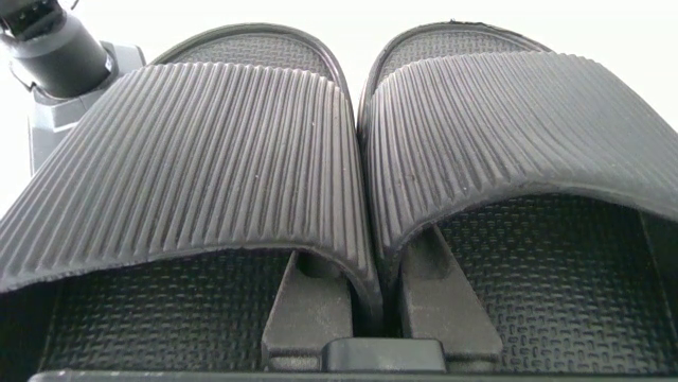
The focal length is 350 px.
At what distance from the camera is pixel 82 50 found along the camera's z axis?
344 mm

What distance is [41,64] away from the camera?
1.075ft

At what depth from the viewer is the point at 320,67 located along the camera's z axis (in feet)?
0.428

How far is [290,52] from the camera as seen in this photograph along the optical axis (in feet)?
0.447

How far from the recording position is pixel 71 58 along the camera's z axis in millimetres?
340

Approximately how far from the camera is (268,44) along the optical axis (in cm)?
13.8

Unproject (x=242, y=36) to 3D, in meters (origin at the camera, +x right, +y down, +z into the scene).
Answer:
(-0.038, -0.062, 0.140)

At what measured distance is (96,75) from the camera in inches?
14.21

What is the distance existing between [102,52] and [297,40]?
0.335 meters

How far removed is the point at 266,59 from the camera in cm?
13.3

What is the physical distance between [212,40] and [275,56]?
27mm

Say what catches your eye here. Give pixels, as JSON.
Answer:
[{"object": "black slippers", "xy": [201, 159]}]

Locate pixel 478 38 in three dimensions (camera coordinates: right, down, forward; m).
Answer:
(0.063, -0.068, 0.153)
